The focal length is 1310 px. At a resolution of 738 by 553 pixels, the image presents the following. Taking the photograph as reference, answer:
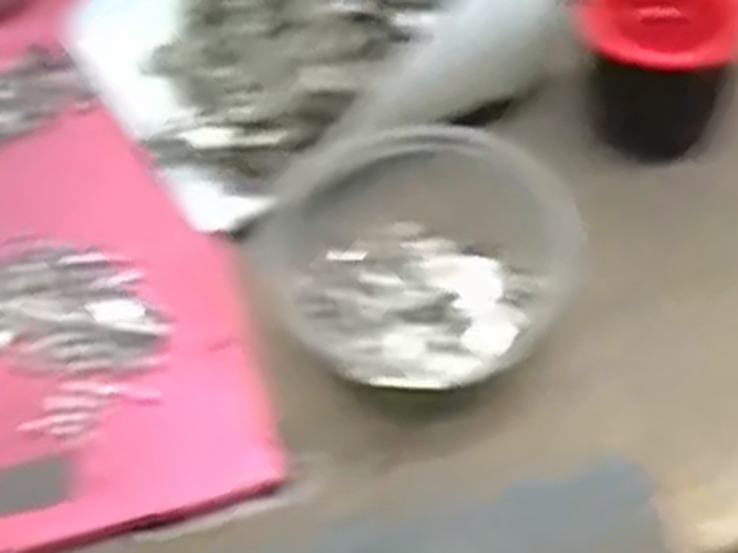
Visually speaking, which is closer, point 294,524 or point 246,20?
point 294,524

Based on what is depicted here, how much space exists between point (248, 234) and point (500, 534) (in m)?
0.156

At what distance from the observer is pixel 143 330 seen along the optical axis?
1.587ft

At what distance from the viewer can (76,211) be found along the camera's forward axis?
1.701 feet

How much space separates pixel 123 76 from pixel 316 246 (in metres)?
0.144

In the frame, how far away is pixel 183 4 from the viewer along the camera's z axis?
58.0 centimetres

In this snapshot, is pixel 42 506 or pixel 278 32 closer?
pixel 42 506

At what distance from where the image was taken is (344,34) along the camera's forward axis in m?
0.512

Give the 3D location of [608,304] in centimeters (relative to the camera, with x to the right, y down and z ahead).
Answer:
(8.8, 1.0, 47.8)

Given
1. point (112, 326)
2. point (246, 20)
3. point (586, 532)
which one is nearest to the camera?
point (586, 532)

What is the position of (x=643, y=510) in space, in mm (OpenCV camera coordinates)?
(92, 79, 431)

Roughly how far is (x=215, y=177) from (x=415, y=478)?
15.3 centimetres

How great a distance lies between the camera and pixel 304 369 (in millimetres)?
458

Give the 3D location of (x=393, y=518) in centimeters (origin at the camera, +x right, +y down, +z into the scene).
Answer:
(0.8, 8.1, 43.9)

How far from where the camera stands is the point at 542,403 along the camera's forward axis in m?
0.451

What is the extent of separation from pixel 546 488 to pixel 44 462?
0.173 metres

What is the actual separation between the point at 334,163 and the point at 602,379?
129mm

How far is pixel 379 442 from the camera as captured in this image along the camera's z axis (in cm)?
45.7

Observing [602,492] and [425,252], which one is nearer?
[602,492]

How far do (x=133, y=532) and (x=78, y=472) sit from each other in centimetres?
3.0

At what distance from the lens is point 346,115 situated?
500 mm

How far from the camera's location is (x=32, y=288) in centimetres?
50.1

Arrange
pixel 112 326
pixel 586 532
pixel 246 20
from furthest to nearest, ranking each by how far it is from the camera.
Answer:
pixel 246 20 → pixel 112 326 → pixel 586 532
